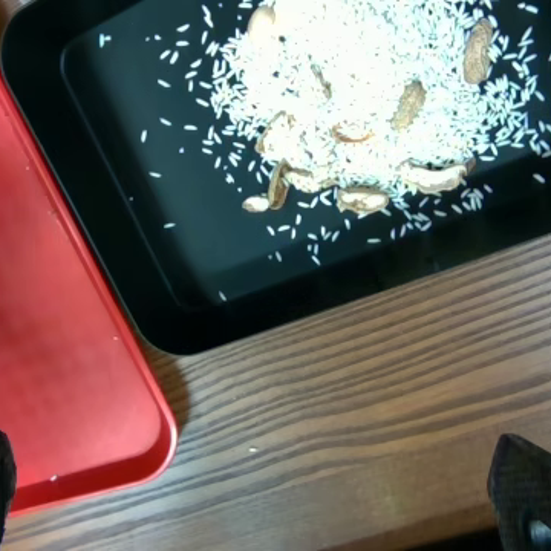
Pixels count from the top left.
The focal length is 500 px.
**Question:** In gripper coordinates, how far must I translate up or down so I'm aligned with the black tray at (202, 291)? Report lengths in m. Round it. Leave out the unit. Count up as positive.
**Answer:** -0.06

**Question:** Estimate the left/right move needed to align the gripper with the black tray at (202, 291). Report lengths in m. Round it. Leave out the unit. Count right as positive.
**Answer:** -0.03

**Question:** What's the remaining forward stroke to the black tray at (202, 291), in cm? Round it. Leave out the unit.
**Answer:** 20

